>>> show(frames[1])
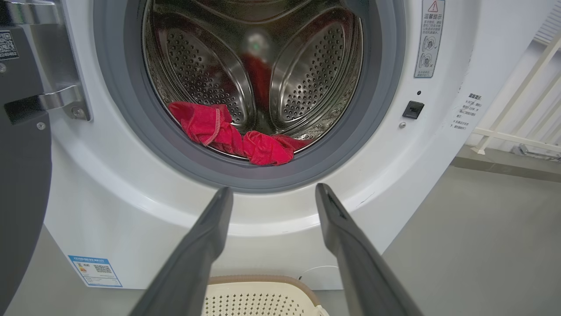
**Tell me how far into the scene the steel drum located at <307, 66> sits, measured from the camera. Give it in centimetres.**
Approx. 52 cm.

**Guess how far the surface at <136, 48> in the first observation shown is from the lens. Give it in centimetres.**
Approx. 23 cm.

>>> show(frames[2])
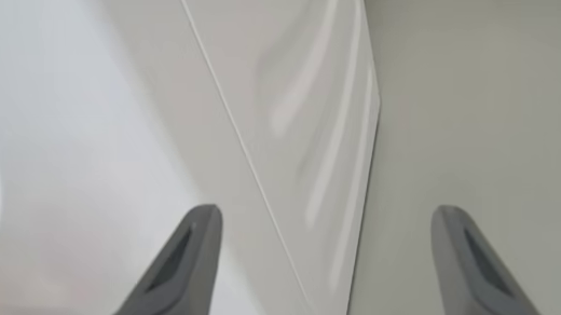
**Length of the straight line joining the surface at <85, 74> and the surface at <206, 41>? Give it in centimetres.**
Approx. 6 cm.

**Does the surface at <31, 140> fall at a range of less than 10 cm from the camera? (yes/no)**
No.

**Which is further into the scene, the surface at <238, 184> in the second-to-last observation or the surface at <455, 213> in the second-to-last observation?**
The surface at <455, 213> in the second-to-last observation.

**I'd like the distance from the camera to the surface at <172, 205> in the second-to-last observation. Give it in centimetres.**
Approx. 31 cm.

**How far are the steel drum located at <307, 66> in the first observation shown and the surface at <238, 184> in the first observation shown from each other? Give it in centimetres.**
Approx. 36 cm.

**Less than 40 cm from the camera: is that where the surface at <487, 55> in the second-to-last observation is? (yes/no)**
Yes.

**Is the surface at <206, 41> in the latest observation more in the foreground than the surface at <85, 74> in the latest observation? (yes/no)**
No.

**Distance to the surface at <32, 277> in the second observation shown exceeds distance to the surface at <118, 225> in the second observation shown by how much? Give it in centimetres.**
Approx. 7 cm.

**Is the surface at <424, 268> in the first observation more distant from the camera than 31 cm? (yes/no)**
Yes.

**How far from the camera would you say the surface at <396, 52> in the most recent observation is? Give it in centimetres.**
Approx. 77 cm.

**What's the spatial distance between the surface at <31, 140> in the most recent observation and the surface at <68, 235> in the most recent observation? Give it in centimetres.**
Approx. 7 cm.

